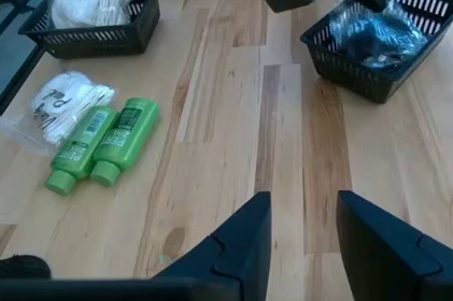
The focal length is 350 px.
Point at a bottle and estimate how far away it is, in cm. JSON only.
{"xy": [73, 162], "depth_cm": 32.9}
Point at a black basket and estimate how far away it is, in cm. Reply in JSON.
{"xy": [433, 6], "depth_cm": 39.4}
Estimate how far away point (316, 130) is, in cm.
35.3
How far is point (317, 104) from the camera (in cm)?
37.3
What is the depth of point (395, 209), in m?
0.293
